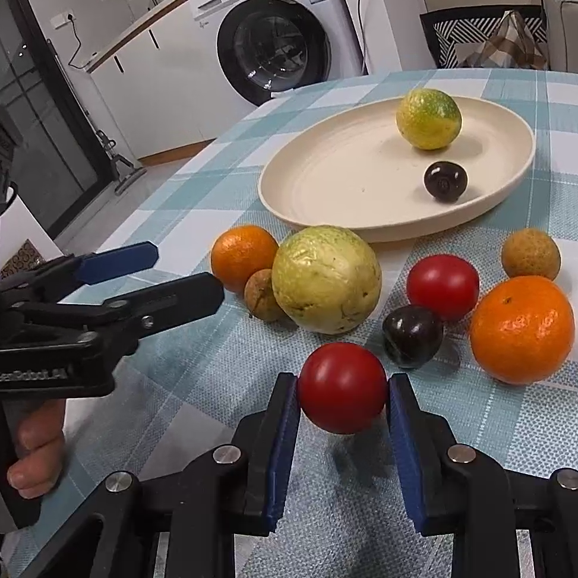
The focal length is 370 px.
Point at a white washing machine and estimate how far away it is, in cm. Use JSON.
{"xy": [246, 13], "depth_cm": 99.9}
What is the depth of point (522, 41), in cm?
108.8
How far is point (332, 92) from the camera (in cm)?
46.4
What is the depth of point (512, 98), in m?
0.307
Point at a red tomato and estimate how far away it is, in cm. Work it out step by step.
Position in the image: (342, 381)
Endpoints: (302, 368), (383, 408)
Span in pixels = sqrt((383 - 302)^2 + (408 - 368)^2) = 90 px
Actual span ≈ 2.8 cm
Depth = focal length * actual span / span in pixels = 370 * 2.8 / 90 = 11.5 cm
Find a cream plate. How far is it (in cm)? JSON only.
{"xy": [348, 171], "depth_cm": 26.9}
